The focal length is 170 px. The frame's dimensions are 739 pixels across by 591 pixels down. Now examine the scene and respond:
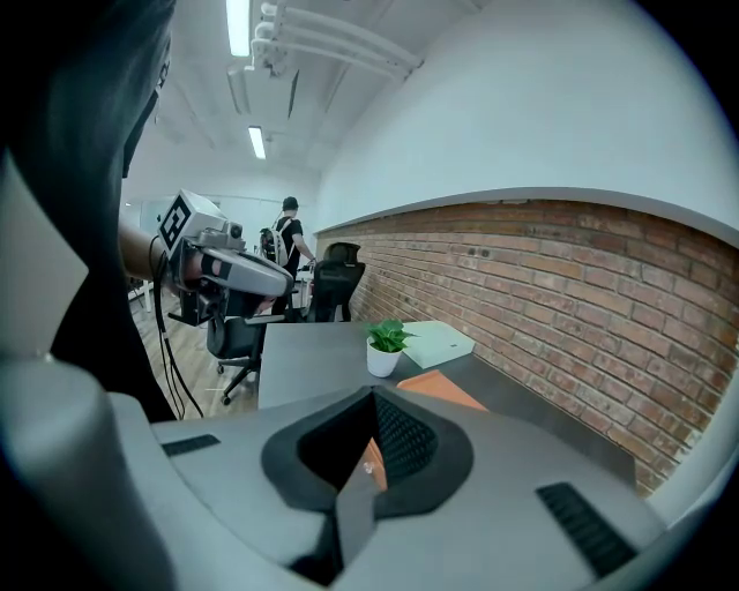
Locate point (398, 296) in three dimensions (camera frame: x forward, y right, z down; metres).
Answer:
(1.258, 0.209, -0.024)

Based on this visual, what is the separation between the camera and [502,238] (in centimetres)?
60.9

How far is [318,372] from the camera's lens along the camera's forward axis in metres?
0.478

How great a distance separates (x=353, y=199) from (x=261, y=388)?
1982 millimetres

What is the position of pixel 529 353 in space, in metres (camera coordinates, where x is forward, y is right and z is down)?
(0.501, 0.597, 0.205)

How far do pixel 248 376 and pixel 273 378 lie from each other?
1.238 m

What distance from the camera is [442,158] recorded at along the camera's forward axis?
0.710 meters

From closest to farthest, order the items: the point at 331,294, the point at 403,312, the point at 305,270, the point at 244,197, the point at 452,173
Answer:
the point at 452,173
the point at 403,312
the point at 331,294
the point at 305,270
the point at 244,197

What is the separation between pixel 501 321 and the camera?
61.4 centimetres

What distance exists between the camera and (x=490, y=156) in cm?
49.2

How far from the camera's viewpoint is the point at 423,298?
1038 mm

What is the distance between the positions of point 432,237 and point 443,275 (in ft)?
0.838

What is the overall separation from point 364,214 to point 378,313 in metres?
0.932

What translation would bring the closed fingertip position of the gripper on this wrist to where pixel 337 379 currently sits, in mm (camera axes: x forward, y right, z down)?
(358, -86, 174)

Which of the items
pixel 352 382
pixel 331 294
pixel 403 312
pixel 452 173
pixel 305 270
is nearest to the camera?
pixel 352 382

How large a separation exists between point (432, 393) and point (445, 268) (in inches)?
27.98

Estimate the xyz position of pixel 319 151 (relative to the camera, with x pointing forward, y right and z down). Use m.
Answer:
(3.062, -1.122, -3.249)

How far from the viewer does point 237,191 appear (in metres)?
3.354

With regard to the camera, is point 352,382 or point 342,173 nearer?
point 352,382

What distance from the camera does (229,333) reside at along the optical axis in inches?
37.43

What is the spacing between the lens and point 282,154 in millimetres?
3171

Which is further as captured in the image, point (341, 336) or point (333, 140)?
point (333, 140)

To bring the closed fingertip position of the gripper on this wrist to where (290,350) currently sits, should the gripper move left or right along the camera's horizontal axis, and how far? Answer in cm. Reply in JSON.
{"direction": "left", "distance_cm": 26.7}

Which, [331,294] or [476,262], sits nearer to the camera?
[476,262]

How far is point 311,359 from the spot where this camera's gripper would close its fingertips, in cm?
48.2

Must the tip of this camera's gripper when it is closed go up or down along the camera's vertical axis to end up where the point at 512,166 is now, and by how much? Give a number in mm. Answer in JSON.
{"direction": "up", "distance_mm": 528}

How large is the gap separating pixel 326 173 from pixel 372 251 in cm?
352.2
